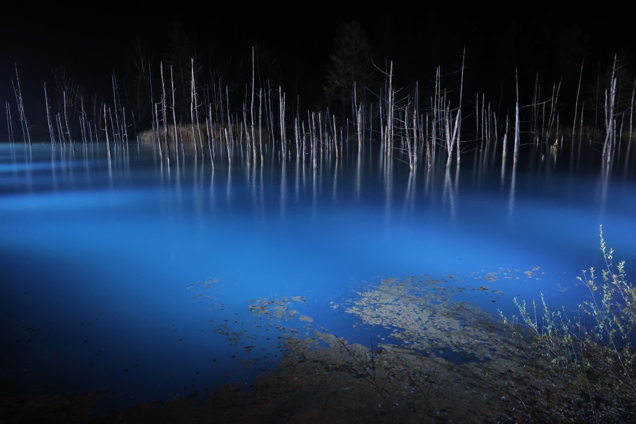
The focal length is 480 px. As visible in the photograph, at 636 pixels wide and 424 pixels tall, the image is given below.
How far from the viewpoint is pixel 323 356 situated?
3.78 meters

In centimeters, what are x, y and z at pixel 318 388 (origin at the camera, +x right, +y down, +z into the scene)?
(0, 120, 330)

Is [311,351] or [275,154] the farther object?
[275,154]

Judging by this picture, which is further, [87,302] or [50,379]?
[87,302]

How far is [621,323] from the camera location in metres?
4.28

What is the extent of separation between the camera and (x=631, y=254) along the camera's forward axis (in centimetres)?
645

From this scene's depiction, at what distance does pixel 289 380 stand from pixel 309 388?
186 mm

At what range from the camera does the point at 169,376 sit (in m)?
3.54

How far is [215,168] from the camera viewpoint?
55.1 ft

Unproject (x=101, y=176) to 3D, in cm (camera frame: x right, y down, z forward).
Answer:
(-667, -109, 1495)

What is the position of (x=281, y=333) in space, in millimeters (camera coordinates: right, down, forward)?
(-316, 1053, 4215)

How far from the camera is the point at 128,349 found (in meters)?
3.97

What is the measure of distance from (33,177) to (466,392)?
49.8 feet

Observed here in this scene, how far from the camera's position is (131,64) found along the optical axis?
45656mm

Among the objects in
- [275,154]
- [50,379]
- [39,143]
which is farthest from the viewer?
[39,143]

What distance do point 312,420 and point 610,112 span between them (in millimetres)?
15825

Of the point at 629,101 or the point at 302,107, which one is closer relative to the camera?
the point at 629,101

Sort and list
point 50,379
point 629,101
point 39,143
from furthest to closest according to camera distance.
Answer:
point 39,143, point 629,101, point 50,379

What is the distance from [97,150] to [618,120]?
102 feet

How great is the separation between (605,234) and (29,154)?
2392cm

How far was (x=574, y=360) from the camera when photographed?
11.7 feet

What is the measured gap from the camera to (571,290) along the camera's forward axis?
5.16 m

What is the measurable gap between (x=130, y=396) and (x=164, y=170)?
45.1 ft
